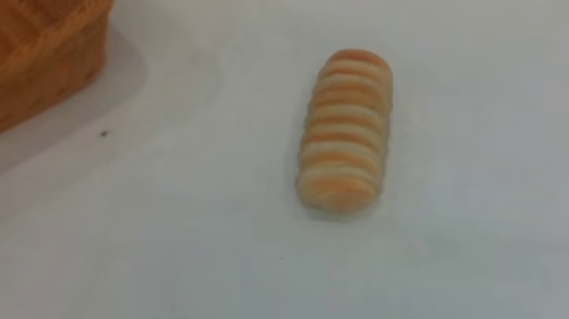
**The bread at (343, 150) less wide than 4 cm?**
no

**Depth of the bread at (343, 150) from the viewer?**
around 47.6 cm

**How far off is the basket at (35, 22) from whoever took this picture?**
around 54.0 cm

